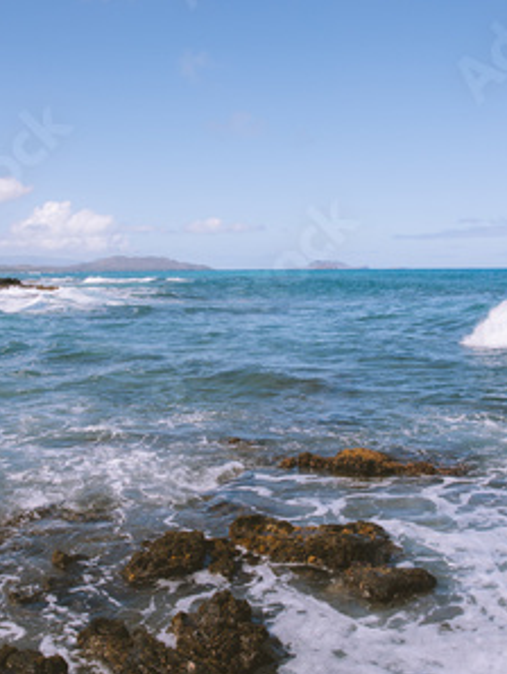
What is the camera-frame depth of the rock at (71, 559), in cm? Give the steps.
Opposite edges: (52, 554), (87, 560)
True size parallel to the image plane ≈ 31.3 cm
Apparent size = √((87 - 52)² + (560 - 554)²) = 36 px
Focal length ≈ 580 px
Depth = focal length · true size / apparent size = 580 · 31.3 / 36 = 504.3 cm
